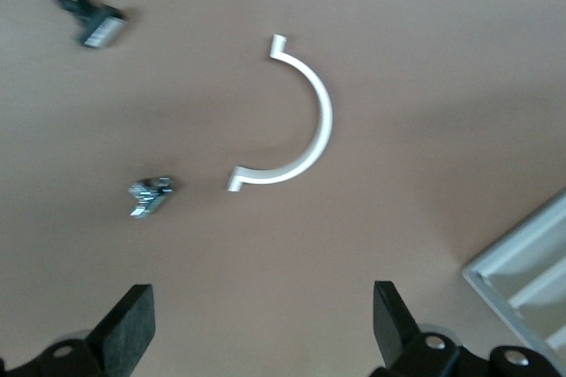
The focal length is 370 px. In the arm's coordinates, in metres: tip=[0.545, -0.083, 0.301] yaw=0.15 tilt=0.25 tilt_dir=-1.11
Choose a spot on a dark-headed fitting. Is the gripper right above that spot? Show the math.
Dark-headed fitting: pixel (91, 16)
Going straight down, the gripper lands at: (259, 120)
Offset right in the picture ≈ -0.169 m
Offset up in the picture ≈ 0.125 m
Picture right, in the arm's axes = (cos(yaw), sin(yaw)) = (cos(0.15), sin(0.15)) = (0.989, 0.149)
Picture up, in the arm's axes = (-sin(yaw), cos(yaw)) = (-0.149, 0.989)
Move = offset right × picture right + offset up × picture up = -0.169 × (0.989, 0.149) + 0.125 × (-0.149, 0.989) = (-0.186, 0.098) m
Target = tip + move = (0.545, -0.083) + (-0.186, 0.098) = (0.359, 0.015) m
Distance to move = √((-0.186)² + 0.098²) = 0.210 m
Lined up (within 0.02 m)? 0.210 ≥ 0.02, so no
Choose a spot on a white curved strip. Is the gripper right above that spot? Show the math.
White curved strip: pixel (325, 118)
Going straight down, the gripper lands at: (259, 120)
Offset right in the picture ≈ 0.079 m
Offset up in the picture ≈ 0.004 m
Picture right, in the arm's axes = (cos(yaw), sin(yaw)) = (cos(0.15), sin(0.15)) = (0.989, 0.149)
Picture up, in the arm's axes = (-sin(yaw), cos(yaw)) = (-0.149, 0.989)
Move = offset right × picture right + offset up × picture up = 0.079 × (0.989, 0.149) + 0.004 × (-0.149, 0.989) = (0.078, 0.016) m
Target = tip + move = (0.545, -0.083) + (0.078, 0.016) = (0.623, -0.067) m
Distance to move = √(0.078² + 0.016²) = 0.080 m
Lined up (within 0.02 m)? 0.080 ≥ 0.02, so no
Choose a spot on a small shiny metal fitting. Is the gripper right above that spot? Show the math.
Small shiny metal fitting: pixel (151, 195)
Going straight down, the gripper lands at: (259, 120)
Offset right in the picture ≈ -0.136 m
Offset up in the picture ≈ -0.085 m
Picture right, in the arm's axes = (cos(yaw), sin(yaw)) = (cos(0.15), sin(0.15)) = (0.989, 0.149)
Picture up, in the arm's axes = (-sin(yaw), cos(yaw)) = (-0.149, 0.989)
Move = offset right × picture right + offset up × picture up = -0.136 × (0.989, 0.149) + (-0.085) × (-0.149, 0.989) = (-0.122, -0.104) m
Target = tip + move = (0.545, -0.083) + (-0.122, -0.104) = (0.423, -0.187) m
Distance to move = √((-0.122)² + (-0.104)²) = 0.160 m
Lined up (within 0.02 m)? 0.160 ≥ 0.02, so no
